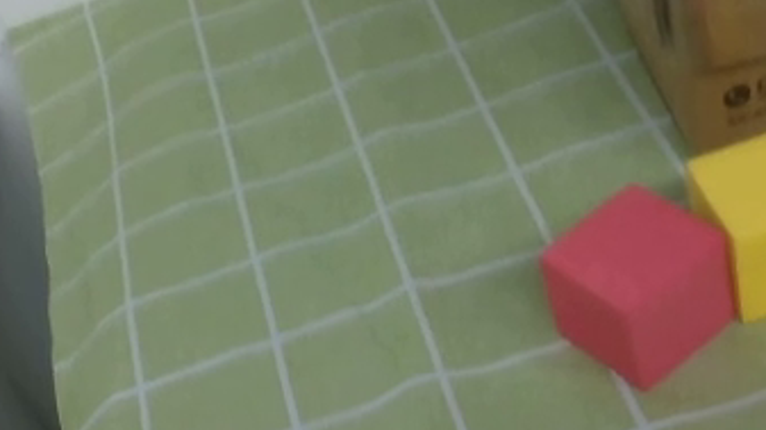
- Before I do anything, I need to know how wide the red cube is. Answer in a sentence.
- It measures about 56 mm.
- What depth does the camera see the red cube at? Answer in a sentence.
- It's 411 mm away.
